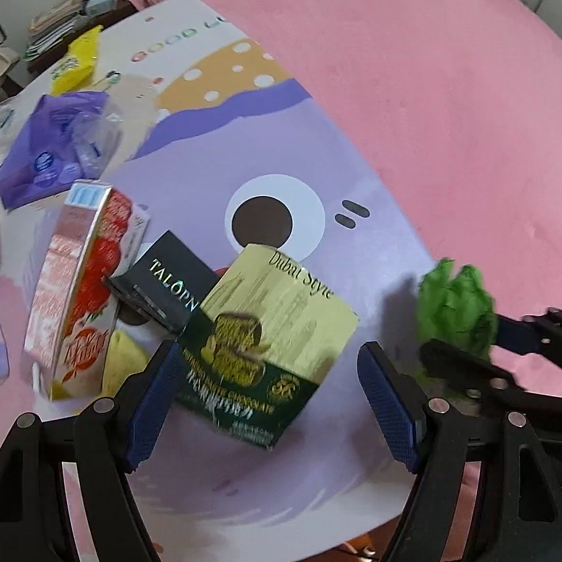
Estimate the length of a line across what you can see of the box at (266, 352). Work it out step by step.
True size ≈ 7.4 cm
Opposite edges: (199, 305), (317, 389)
Size in pixels = √((317 − 199)² + (389 − 305)²) = 145 px
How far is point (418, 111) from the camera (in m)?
0.377
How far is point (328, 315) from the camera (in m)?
0.138
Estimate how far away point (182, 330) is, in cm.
17.3
